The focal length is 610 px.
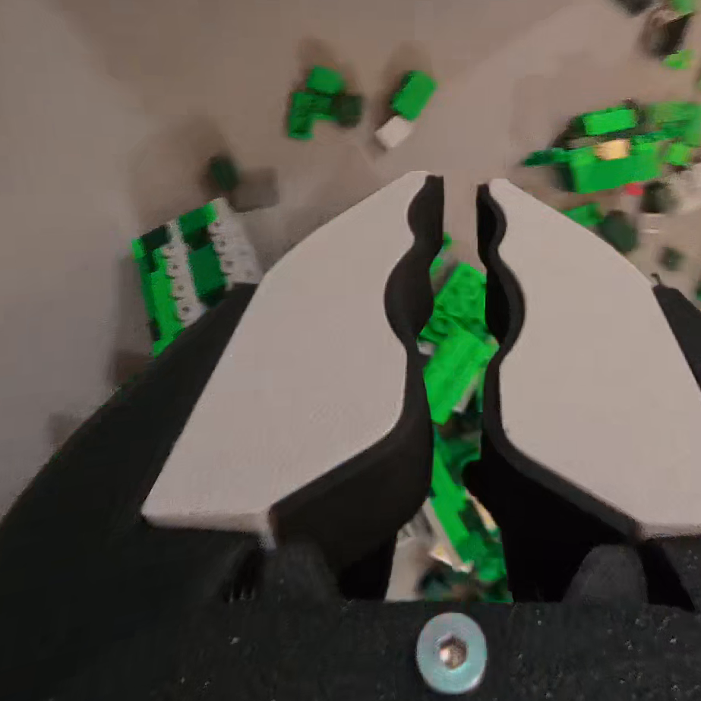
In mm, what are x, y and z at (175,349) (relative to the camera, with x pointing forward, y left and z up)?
(89, 23, 1)

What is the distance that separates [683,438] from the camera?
0.07 m

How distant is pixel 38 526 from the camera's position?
73mm

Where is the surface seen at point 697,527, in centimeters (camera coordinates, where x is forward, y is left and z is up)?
(6.2, -3.6, -1.8)

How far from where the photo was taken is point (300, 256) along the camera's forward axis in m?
0.10

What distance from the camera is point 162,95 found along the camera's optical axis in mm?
209

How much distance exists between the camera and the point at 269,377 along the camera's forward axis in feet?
0.27

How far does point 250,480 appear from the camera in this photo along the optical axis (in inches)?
2.88

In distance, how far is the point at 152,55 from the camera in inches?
8.07

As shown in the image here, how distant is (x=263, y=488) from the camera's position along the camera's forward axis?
0.07 m

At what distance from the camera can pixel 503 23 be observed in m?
0.20

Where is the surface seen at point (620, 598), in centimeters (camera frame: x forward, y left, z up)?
(5.8, -2.5, -2.2)
